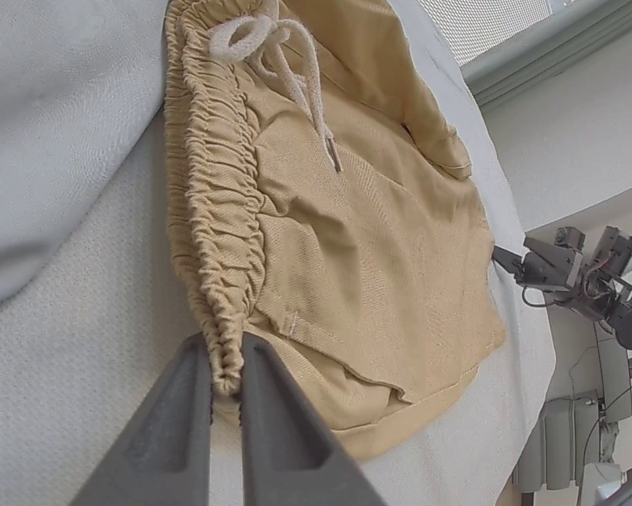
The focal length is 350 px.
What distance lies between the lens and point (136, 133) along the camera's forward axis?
0.103 m

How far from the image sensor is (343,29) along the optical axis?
0.189 m

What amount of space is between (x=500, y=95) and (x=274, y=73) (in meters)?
2.153

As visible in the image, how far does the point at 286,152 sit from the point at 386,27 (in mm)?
146

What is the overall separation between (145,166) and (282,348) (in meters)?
0.079

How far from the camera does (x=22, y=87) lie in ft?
0.191

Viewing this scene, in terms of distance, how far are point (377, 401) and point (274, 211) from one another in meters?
0.105

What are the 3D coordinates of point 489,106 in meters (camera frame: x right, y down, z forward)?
(1.065, -0.788, 1.892)

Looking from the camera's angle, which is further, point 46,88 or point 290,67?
point 290,67

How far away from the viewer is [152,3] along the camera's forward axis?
9.9cm

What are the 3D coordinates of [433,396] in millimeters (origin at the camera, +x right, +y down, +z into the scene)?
(85, 102, 248)

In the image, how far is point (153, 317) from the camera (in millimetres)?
105

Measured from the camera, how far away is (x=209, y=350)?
0.275 ft

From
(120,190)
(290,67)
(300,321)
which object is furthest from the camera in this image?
(290,67)

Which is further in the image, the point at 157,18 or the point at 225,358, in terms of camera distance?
the point at 157,18

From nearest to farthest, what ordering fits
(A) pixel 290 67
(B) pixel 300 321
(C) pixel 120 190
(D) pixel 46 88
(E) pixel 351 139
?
(D) pixel 46 88 → (C) pixel 120 190 → (B) pixel 300 321 → (A) pixel 290 67 → (E) pixel 351 139

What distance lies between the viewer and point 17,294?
0.235 ft

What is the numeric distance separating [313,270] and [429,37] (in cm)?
105.6

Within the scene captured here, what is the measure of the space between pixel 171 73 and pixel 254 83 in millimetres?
39

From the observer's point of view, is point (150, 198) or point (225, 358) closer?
point (225, 358)

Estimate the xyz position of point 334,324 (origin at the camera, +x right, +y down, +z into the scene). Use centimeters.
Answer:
(0.8, 2.8, 14.1)

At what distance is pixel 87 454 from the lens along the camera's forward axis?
7.9 centimetres

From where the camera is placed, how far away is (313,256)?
133mm
